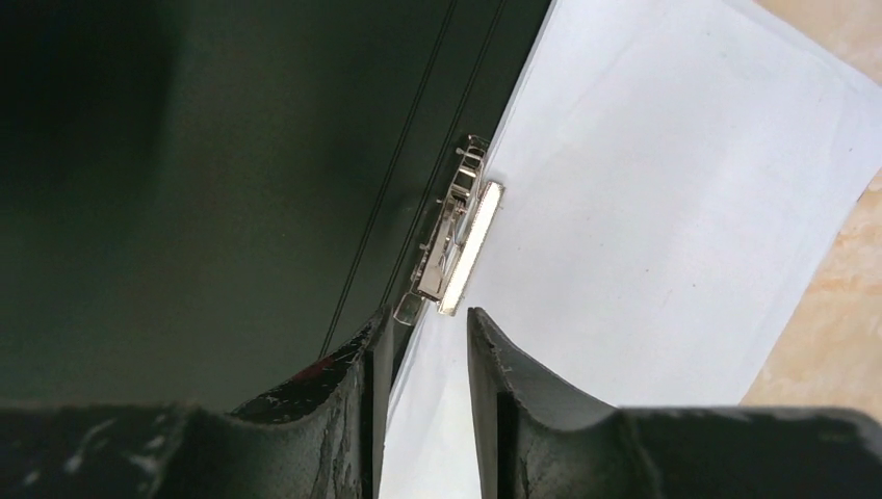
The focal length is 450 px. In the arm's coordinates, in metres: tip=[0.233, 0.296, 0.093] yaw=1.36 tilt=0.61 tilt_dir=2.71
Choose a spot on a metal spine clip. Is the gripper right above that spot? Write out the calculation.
Metal spine clip: pixel (459, 234)
Spot straight below the gripper: (407, 251)
Offset right in the picture ≈ 0.025 m
Offset up in the picture ≈ 0.007 m
Picture right, in the arm's axes = (cos(yaw), sin(yaw)) = (cos(1.36), sin(1.36)) = (0.209, 0.978)
Picture up, in the arm's axes = (-sin(yaw), cos(yaw)) = (-0.978, 0.209)
Move = offset right · picture right + offset up · picture up = 0.025 · (0.209, 0.978) + 0.007 · (-0.978, 0.209) = (-0.002, 0.026) m
New position = tip + move = (0.233, 0.296) + (-0.002, 0.026) = (0.231, 0.322) m
Distance to move = √((-0.002)² + 0.026²) = 0.026 m
Lined up (within 0.02 m)? 0.026 ≥ 0.02, so no
